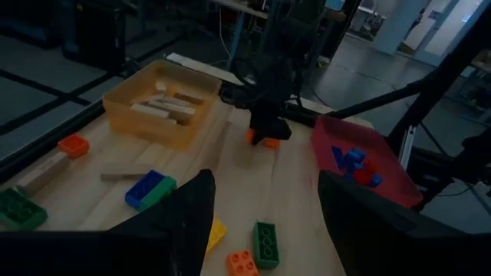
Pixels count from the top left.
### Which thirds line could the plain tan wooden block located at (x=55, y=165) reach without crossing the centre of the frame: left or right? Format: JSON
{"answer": "left"}

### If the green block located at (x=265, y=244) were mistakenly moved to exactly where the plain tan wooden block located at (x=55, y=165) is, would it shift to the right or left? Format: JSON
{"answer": "left"}

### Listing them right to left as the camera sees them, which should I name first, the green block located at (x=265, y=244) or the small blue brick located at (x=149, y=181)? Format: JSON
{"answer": "the green block"}

